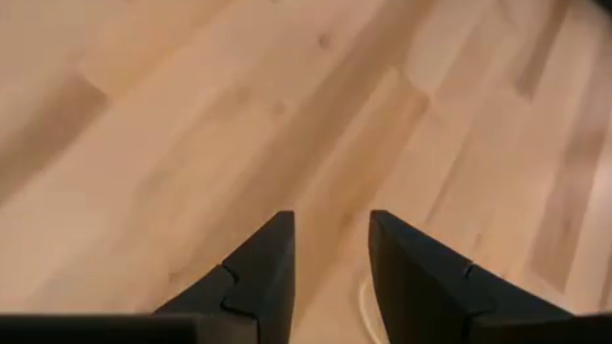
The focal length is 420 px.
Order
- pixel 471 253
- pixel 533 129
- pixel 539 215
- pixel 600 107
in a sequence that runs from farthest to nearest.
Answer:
pixel 600 107
pixel 533 129
pixel 539 215
pixel 471 253

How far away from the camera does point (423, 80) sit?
0.364 m

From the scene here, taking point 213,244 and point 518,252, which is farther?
point 518,252

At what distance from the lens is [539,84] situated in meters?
0.419

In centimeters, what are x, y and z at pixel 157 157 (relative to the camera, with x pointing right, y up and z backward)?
(-9.3, 0.9, -26.2)

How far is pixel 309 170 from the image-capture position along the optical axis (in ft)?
0.976

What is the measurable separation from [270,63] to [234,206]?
11.4 centimetres

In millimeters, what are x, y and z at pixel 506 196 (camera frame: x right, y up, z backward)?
(168, -20, -357)

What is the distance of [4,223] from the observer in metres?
0.221

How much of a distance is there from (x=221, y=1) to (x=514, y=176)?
0.283 metres

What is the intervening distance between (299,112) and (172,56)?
9.7cm

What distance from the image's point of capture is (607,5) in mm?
502

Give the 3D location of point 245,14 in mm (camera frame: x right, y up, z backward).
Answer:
(-46, 120, -318)

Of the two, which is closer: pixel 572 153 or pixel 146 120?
pixel 146 120

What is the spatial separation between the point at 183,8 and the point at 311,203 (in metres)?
0.168

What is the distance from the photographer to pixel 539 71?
426mm

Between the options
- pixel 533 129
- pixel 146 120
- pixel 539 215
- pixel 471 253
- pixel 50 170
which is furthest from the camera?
pixel 533 129

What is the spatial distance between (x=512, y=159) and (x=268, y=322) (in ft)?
1.181

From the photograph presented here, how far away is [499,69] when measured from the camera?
1.326 ft

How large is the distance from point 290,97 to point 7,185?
18.5 centimetres

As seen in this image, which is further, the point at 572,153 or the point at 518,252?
the point at 572,153

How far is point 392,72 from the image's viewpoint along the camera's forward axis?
0.354 metres

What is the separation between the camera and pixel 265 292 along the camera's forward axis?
0.212 feet
